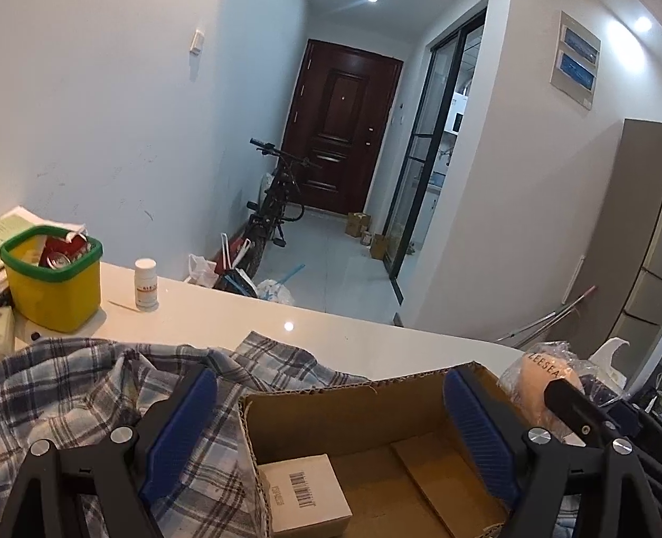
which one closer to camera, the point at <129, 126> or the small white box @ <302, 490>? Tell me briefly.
The small white box @ <302, 490>, it seems.
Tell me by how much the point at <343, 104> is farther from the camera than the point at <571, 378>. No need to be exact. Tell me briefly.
Approximately 3481 mm.
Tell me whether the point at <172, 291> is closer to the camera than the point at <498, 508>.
no
